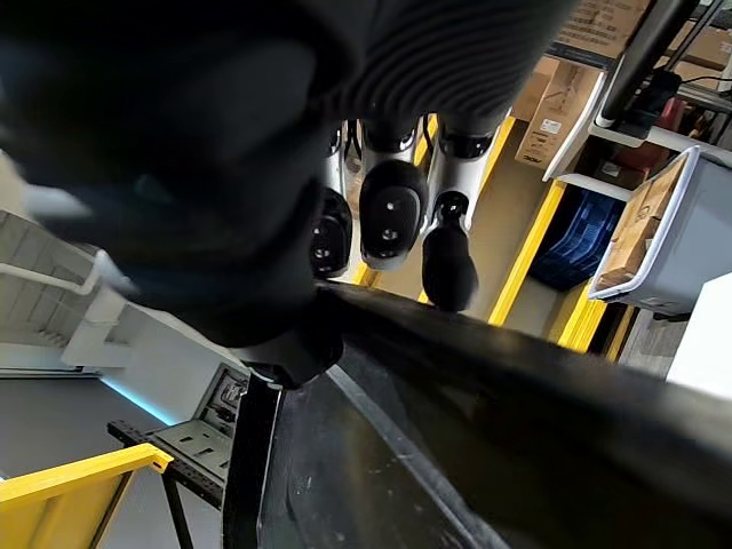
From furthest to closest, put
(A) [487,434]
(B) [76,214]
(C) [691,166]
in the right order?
(C) [691,166] > (A) [487,434] > (B) [76,214]

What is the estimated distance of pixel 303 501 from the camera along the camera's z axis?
0.166 metres

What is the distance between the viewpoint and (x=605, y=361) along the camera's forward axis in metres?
0.061

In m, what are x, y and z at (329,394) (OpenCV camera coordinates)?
(-0.009, 0.040, 0.132)

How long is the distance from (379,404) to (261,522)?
146mm

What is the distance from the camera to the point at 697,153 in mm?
1051

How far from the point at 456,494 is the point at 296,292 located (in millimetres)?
64

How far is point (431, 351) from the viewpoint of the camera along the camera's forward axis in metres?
0.078

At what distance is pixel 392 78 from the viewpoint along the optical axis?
0.062 metres

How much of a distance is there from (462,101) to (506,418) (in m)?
0.063

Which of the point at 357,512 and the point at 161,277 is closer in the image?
the point at 161,277

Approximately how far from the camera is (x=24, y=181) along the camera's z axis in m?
0.048

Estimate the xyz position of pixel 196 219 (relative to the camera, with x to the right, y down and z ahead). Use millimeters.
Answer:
(-23, -10, 49)

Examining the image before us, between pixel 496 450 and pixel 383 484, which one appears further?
pixel 383 484

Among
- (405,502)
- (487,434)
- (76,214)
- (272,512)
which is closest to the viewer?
(76,214)

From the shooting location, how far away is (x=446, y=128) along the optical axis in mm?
99

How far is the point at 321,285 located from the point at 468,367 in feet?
0.141

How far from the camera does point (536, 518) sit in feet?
0.214

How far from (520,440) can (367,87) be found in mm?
72

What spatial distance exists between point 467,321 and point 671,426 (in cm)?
4.1

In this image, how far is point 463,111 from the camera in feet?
0.234

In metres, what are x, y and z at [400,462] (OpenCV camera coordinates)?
(0.014, 0.053, 0.106)

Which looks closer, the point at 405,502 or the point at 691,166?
the point at 405,502
